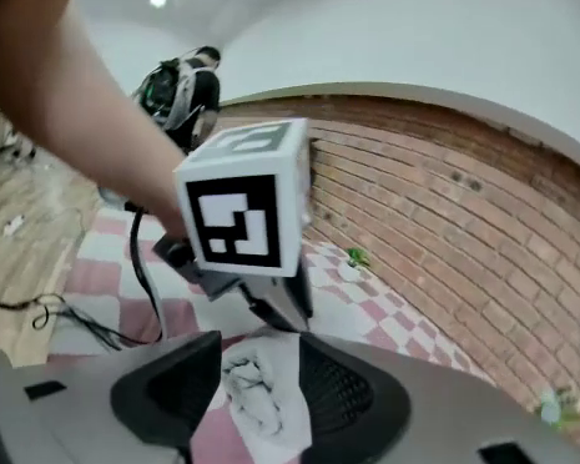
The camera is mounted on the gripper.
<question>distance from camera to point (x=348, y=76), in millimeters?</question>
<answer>728 mm</answer>
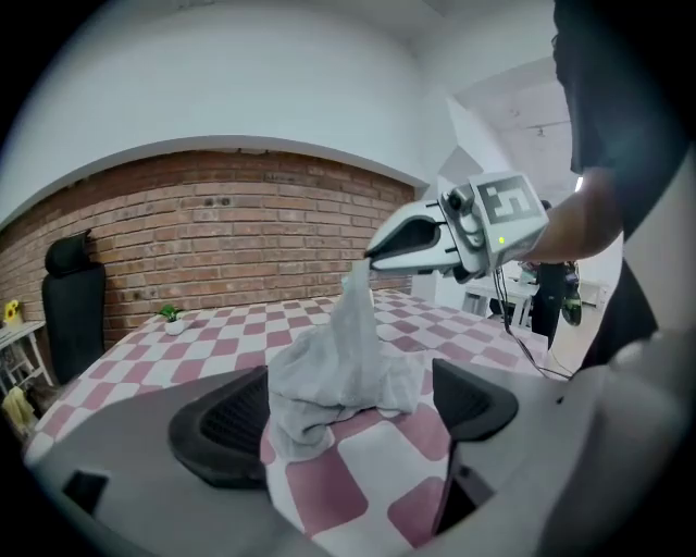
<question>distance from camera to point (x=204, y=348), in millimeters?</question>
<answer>313 mm</answer>
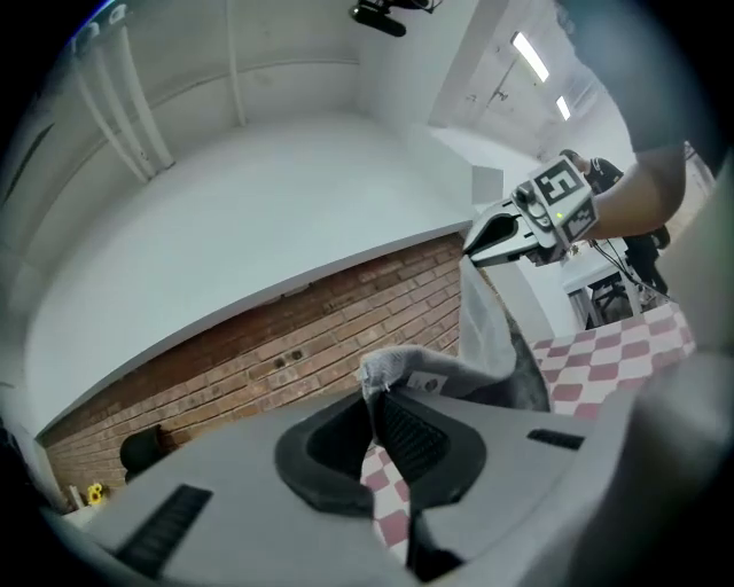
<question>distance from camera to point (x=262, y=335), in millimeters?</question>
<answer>594 mm</answer>
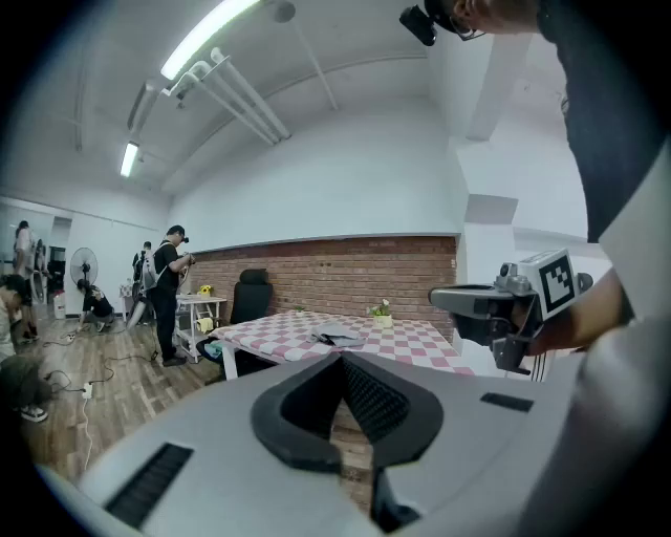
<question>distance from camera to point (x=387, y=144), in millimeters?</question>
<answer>1193 mm</answer>
